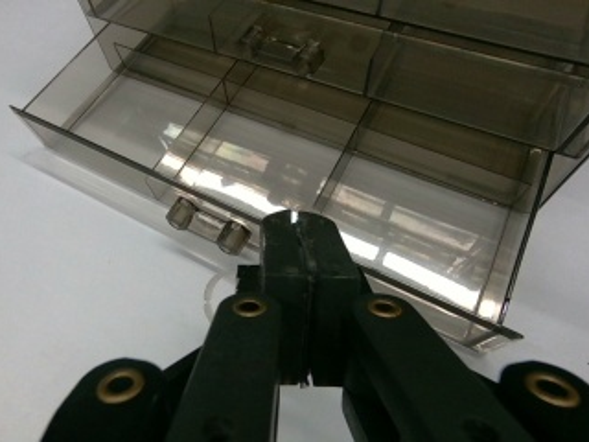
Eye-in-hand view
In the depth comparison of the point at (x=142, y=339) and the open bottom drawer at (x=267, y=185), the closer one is the point at (x=142, y=339).
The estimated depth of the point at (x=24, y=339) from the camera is 15 cm.
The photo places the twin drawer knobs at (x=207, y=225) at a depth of 16 cm.
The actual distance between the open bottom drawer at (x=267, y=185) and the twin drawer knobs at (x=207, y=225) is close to 4 cm.
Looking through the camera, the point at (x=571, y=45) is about 12 cm away.
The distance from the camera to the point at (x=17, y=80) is 23 cm.
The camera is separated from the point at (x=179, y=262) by 17 cm.
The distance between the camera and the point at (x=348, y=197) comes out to 18 cm.
